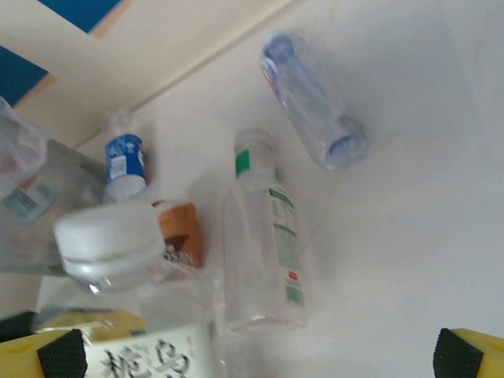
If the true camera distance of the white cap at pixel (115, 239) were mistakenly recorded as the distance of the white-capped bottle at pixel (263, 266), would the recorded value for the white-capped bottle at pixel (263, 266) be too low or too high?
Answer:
too low
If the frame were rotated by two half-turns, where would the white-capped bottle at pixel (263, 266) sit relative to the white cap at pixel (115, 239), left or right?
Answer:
right
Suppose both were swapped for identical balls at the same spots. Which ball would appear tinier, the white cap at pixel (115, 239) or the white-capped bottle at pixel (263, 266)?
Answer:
the white-capped bottle
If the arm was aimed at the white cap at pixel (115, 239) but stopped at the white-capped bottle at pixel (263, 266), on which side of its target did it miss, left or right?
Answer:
right
